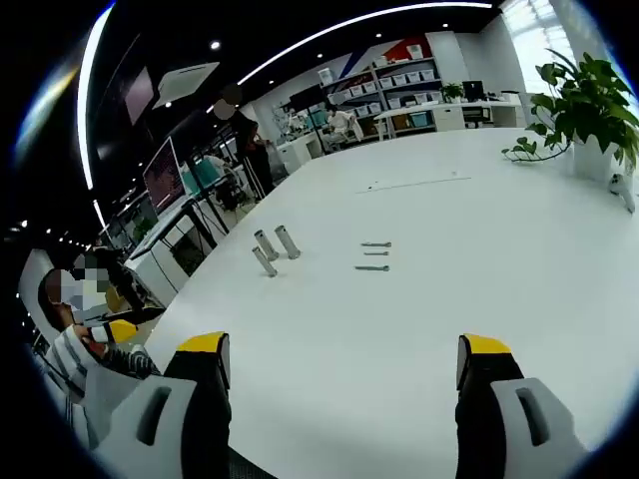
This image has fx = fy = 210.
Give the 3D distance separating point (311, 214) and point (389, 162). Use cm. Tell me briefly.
The direct distance between point (311, 214) and point (389, 162) works out to 28.1 centimeters.

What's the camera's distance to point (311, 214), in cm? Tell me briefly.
Measured from the camera, point (311, 214) is 47.1 centimeters away.

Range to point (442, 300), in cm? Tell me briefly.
The camera is separated from point (442, 300) by 20.0 centimeters.

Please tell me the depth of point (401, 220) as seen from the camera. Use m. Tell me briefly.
The distance between the lens and point (401, 220) is 0.334 meters.

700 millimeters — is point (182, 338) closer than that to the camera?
yes

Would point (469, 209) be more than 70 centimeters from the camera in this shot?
no

